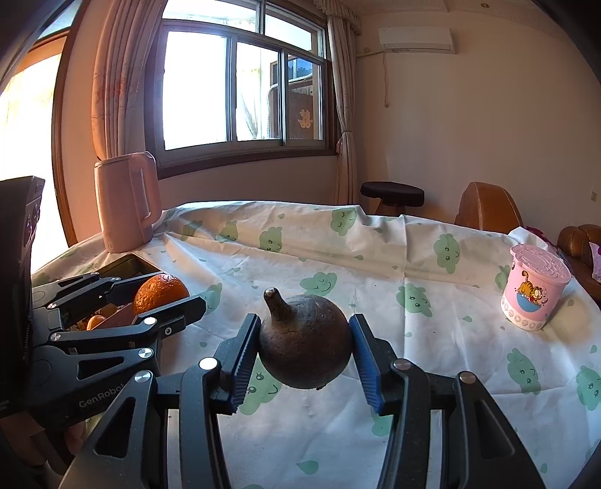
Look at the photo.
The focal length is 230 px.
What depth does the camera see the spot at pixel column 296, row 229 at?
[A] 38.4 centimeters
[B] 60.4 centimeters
A
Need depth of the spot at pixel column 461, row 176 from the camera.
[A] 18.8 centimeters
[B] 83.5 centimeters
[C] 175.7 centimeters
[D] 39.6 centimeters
C
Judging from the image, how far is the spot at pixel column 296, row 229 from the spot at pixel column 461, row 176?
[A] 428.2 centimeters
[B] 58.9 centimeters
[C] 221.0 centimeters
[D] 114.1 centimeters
C
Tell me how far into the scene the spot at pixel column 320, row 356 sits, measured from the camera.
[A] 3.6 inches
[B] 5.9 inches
A
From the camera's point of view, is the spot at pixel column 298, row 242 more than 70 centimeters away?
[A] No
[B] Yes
A
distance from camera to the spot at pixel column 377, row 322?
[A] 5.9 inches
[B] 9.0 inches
B
